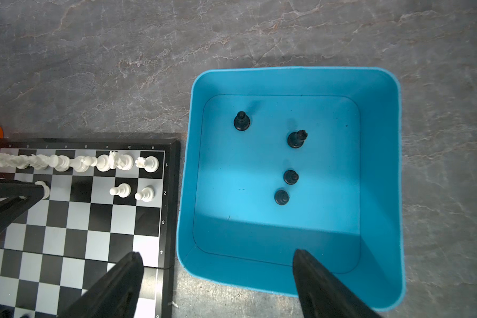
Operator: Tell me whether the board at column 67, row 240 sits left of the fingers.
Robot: yes
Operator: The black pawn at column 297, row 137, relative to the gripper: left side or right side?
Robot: Pretty sure it's right.
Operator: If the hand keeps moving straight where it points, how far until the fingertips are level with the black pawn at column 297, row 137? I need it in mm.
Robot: 112 millimetres ahead.
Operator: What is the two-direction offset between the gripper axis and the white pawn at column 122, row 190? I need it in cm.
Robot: The alignment correction needed for the white pawn at column 122, row 190 in the end effector's frame is 10.8 centimetres to the left and 3.9 centimetres down.
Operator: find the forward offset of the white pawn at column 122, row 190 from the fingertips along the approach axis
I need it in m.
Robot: About 0.111 metres, forward only.
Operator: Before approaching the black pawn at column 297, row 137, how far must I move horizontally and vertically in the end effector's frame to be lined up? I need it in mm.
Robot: Aligning the claw with the black pawn at column 297, row 137 in gripper coordinates takes 87 millimetres to the right and 21 millimetres up.
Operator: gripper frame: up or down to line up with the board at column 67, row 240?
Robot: To aim directly at the board at column 67, row 240, the end effector must shift, in its own frame, down.
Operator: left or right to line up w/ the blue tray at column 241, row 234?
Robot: Right, that's it.
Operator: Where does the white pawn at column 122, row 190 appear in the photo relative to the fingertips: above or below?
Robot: The white pawn at column 122, row 190 appears above the fingertips in the photo.
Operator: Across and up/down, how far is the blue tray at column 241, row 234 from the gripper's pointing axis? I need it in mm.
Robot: In gripper coordinates, pointing the fingers straight at the blue tray at column 241, row 234 calls for a shift of 30 millimetres to the right and 80 millimetres down.
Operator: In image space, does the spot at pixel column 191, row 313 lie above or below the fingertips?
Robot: In the image, the spot at pixel column 191, row 313 is below the fingertips.
